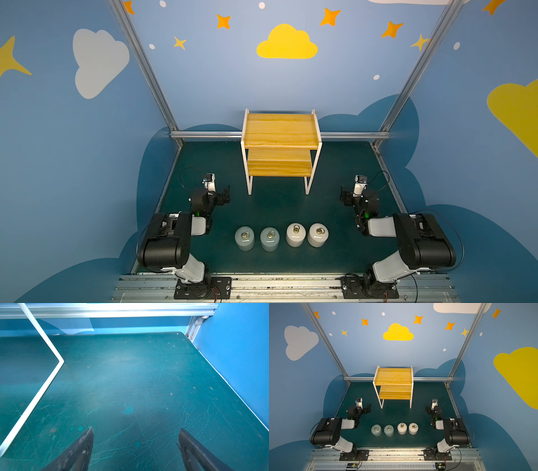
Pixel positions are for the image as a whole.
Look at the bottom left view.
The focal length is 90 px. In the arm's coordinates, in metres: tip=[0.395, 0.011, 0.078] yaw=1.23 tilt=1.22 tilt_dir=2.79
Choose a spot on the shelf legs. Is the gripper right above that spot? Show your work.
Shelf legs: at (36, 399)
Where the gripper would land: (133, 451)
Gap right in the image ≈ -0.201 m
Gap up in the image ≈ 0.080 m
Image right, in the arm's axes = (cos(yaw), sin(yaw)) = (cos(1.23), sin(1.23)) = (0.334, 0.942)
Image up, in the arm's axes = (-sin(yaw), cos(yaw)) = (-0.942, 0.334)
Move = gap right × image right + gap up × image up = -0.201 × (0.334, 0.942) + 0.080 × (-0.942, 0.334) = (-0.142, -0.163) m
Target = tip + move = (0.395, 0.011) + (-0.142, -0.163) = (0.253, -0.152) m
Distance to move = √((-0.142)² + (-0.163)²) = 0.216 m
Lined up (within 0.02 m)? 0.216 ≥ 0.02, so no
